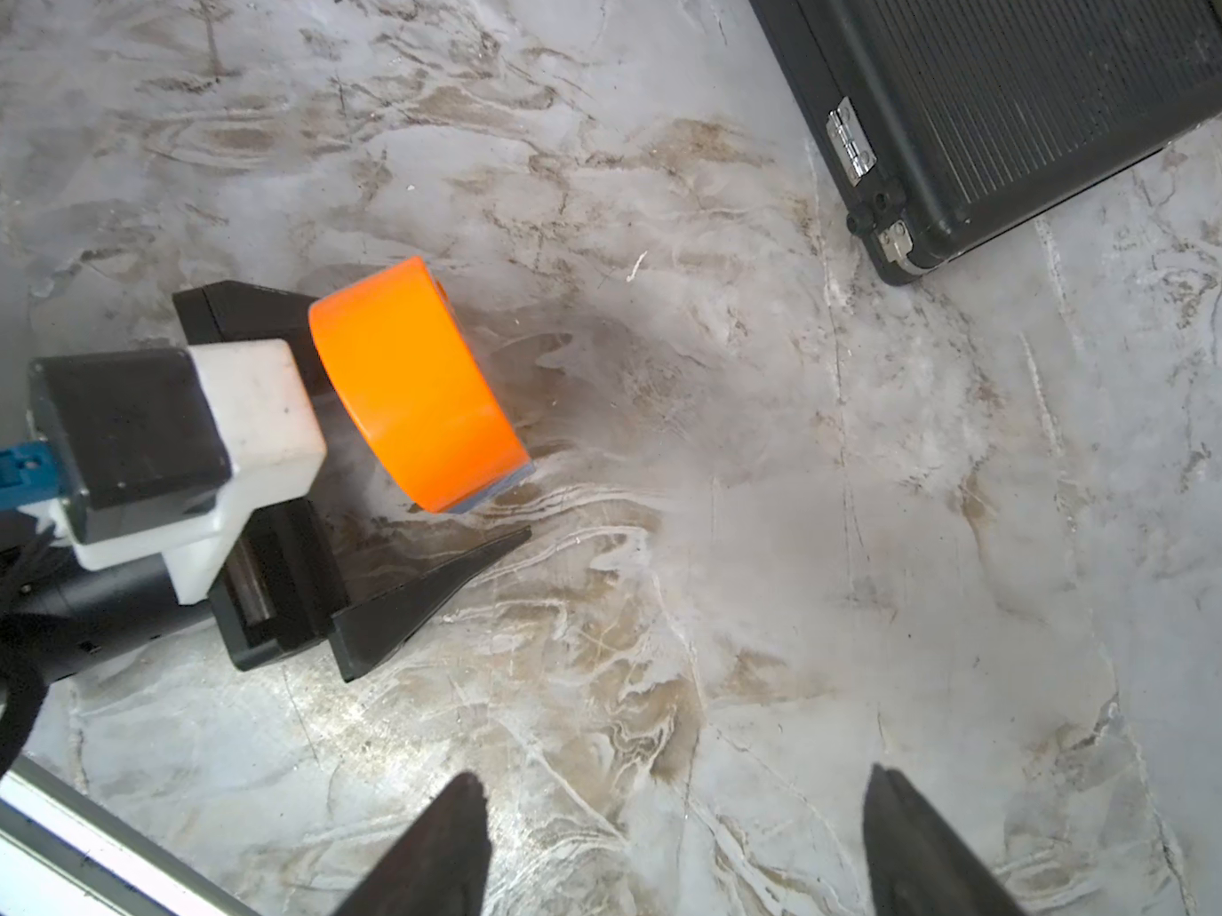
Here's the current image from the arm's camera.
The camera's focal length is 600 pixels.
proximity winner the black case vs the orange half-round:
The orange half-round.
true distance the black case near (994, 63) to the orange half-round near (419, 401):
11 inches.
